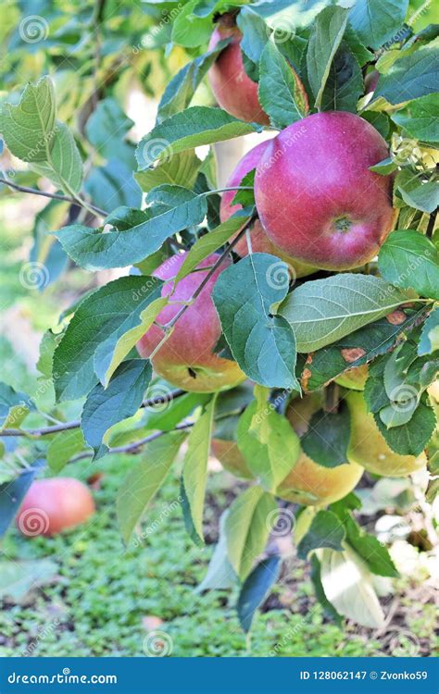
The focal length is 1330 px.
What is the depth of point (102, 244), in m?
0.671
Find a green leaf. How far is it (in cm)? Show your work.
Location: (130, 234)
Opposite edges: (67, 253), (206, 208)
Size in pixels = √((206 − 67)² + (253 − 208)²) = 146 px
Physical size ≈ 7.4 cm
Depth = focal length × physical size ÷ size in pixels = 1330 × 7.4 ÷ 146 = 67.4 cm
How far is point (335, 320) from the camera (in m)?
0.670
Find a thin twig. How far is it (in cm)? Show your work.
Location: (201, 285)
Opposite edges: (149, 357), (255, 215)
Size in pixels = √((255 − 149)² + (357 − 215)²) = 177 px
Physical size ≈ 9.4 cm
Depth = focal length × physical size ÷ size in pixels = 1330 × 9.4 ÷ 177 = 70.6 cm
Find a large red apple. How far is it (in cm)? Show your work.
Location: (325, 191)
Opposite edges: (318, 113), (334, 268)
Size in pixels = √((334 − 318)² + (268 − 113)²) = 156 px
Physical size ≈ 7.8 cm
Depth = focal length × physical size ÷ size in pixels = 1330 × 7.8 ÷ 156 = 66.5 cm
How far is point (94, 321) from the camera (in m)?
0.700
